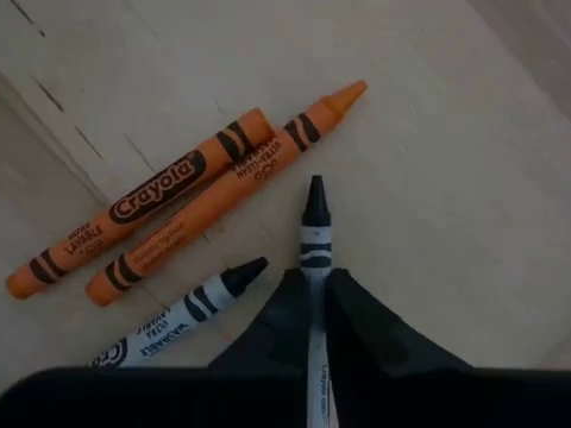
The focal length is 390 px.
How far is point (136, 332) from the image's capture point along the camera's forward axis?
100 millimetres

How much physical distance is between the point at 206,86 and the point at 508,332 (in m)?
0.104

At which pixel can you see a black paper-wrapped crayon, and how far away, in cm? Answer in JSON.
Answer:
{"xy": [313, 226], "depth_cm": 9.6}

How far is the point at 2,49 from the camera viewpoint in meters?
0.094

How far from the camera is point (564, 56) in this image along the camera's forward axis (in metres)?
0.099

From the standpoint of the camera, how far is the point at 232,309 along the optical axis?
0.337 feet

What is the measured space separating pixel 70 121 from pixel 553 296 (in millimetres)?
136

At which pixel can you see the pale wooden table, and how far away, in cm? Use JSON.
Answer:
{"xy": [466, 178], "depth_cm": 10.1}

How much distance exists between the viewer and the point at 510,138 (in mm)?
101

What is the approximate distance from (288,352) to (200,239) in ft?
0.158

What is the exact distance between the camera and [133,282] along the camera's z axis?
97mm

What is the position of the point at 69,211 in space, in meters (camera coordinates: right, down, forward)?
(-0.056, -0.001, 0.098)

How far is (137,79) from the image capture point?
96 millimetres

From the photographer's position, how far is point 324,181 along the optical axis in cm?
10.0

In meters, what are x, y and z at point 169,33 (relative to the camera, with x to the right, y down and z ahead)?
(-0.029, -0.044, 0.095)

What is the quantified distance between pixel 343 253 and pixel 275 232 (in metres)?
0.019
